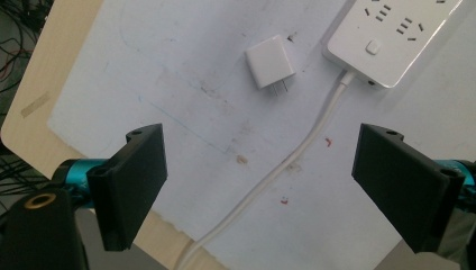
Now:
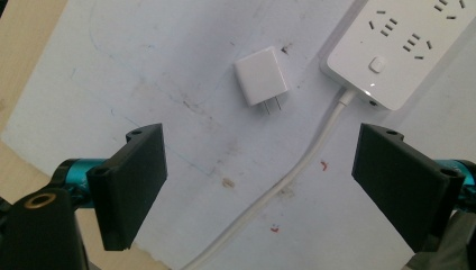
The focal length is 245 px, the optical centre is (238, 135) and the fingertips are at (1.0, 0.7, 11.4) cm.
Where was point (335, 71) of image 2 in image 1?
[335, 55]
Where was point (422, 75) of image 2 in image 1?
[415, 55]
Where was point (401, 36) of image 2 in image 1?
[394, 20]
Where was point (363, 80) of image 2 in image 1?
[361, 62]
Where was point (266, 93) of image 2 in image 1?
[274, 77]
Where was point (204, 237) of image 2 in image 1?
[221, 210]
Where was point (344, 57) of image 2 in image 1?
[343, 42]
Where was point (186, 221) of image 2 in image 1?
[205, 195]
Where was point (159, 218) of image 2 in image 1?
[182, 193]
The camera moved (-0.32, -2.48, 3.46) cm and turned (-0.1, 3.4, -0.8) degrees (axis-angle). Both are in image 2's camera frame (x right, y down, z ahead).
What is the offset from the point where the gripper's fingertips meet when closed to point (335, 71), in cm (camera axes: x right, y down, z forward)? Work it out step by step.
Match in image 1: (335, 55)
Lens distortion: small
Corrected for the turn = (335, 55) rotated by (0.1, -3.4, 0.8) degrees = (320, 57)
Disparity in x = 320 - 335 = -15 px
Pixels from centre = 320 - 238 = 82 px
Depth = (focal length · move right - pixels from centre · move ahead) / disparity = (245 · (-0.32) - 82 · 3.46) / (-15) = (-78.4 - 283.72) / (-15) = -362.12 / (-15) = 24.1 cm
Right of the camera = (x - centre x) · depth / focal length = (335 - 238) · 24.1 / 245 = 9.5 cm
Down from the camera = (y - centre y) · depth / focal length = (71 - 135) · 24.1 / 245 = -6.3 cm
From the fingertips = (right, down, depth) - fingertips = (9.5, -6.3, 24.1) - (1.0, 0.7, 11.4) = (8.5, -7.0, 12.7) cm
Between the fingers? no
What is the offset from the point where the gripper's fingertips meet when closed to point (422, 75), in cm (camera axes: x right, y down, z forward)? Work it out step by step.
Match in image 1: (415, 55)
Lens distortion: small
Corrected for the turn = (415, 55) rotated by (0.1, -3.4, 0.8) degrees = (395, 60)
Disparity in x = 395 - 422 = -27 px
Pixels from centre = 395 - 238 = 157 px
Depth = (focal length · move right - pixels from centre · move ahead) / disparity = (245 · (-0.32) - 157 · 3.46) / (-27) = (-78.4 - 543.22) / (-27) = -621.62 / (-27) = 23.0 cm
Right of the camera ≈ 17.6 cm
Down from the camera ≈ -5.6 cm
From the fingertips = (right, down, depth) - fingertips = (17.6, -5.6, 23.0) - (1.0, 0.7, 11.4) = (16.6, -6.3, 11.6) cm
Between the fingers? no
